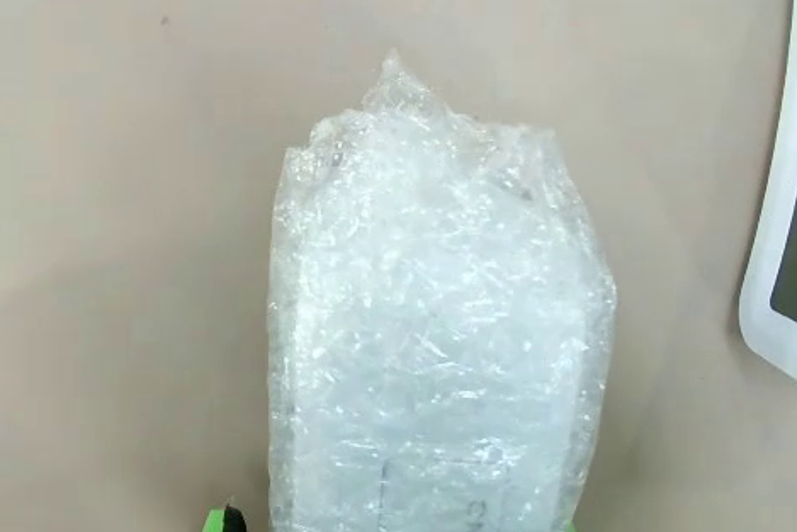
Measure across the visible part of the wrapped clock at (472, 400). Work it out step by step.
Physical size ≈ 5.5 cm
Opposite edges: (269, 400), (602, 400)
Size in pixels = 602 − 269 = 333 px
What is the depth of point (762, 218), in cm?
14.6
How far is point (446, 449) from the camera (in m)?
0.097
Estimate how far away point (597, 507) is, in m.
0.186
